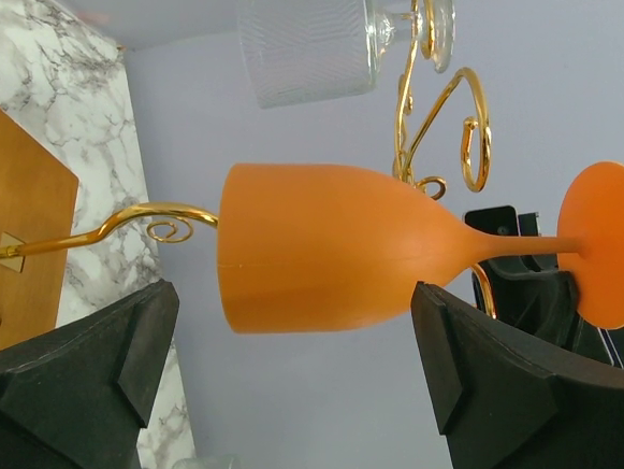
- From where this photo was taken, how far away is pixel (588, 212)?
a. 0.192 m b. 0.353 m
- a
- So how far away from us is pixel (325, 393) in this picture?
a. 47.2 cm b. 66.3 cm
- b
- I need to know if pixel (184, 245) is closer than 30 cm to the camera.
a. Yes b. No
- b
